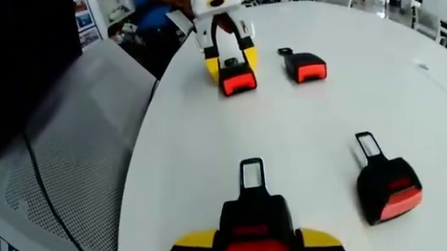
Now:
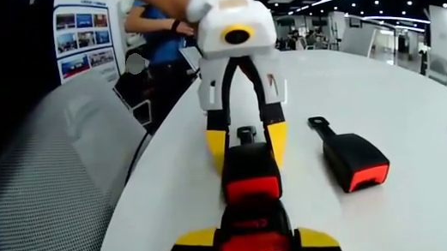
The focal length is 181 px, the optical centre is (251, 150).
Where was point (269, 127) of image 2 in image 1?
[245, 50]
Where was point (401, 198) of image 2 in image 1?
[342, 88]
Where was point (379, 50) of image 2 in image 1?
[369, 2]
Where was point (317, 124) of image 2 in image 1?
[283, 52]
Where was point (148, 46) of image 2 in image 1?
[135, 15]
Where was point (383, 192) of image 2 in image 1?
[328, 84]
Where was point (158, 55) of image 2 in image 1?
[145, 21]
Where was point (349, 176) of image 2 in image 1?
[296, 70]
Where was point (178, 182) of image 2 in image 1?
[187, 96]
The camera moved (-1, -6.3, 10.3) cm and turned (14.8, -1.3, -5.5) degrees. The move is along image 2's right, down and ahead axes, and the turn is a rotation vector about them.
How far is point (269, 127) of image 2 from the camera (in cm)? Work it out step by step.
Same point in image 1: (245, 50)
Lens distortion: too large to triangulate
Depth ≈ 18.5 cm
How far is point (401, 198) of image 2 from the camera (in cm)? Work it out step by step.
Same point in image 1: (342, 88)
Lens distortion: too large to triangulate
Depth ≈ 12.9 cm
